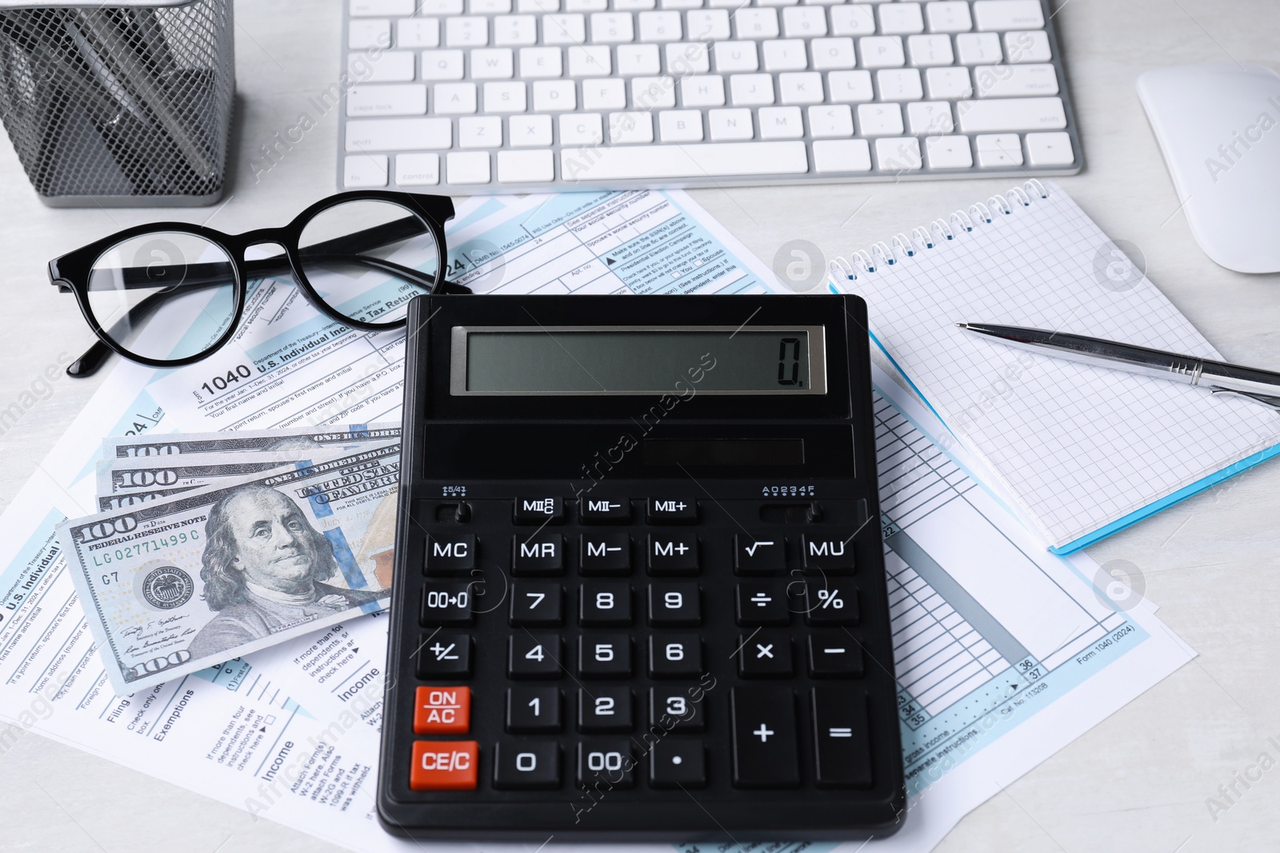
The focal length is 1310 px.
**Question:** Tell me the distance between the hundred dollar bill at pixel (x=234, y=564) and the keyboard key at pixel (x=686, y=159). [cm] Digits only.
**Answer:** 22.2

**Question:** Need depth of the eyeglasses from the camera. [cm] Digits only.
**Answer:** 48.4

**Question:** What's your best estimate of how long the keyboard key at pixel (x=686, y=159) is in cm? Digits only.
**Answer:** 9.4

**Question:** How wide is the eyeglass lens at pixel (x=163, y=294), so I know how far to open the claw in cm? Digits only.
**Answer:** 5.4

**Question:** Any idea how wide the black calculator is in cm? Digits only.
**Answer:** 15.1

